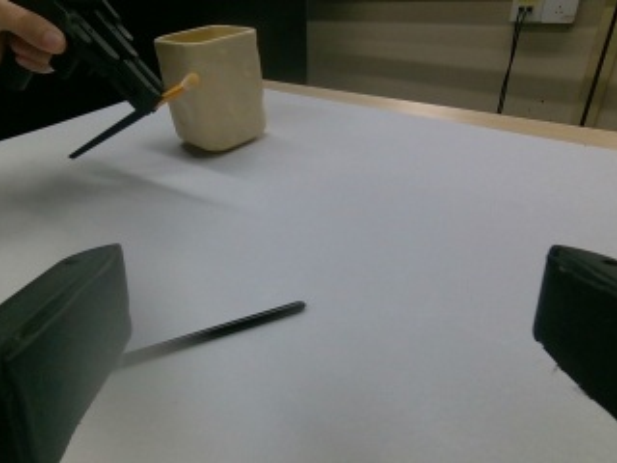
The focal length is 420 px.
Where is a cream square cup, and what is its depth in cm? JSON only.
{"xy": [216, 110], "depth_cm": 41.3}
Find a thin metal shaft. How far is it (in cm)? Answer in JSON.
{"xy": [160, 350], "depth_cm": 22.7}
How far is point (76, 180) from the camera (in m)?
0.419
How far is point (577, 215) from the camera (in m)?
0.292
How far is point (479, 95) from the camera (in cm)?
146.5
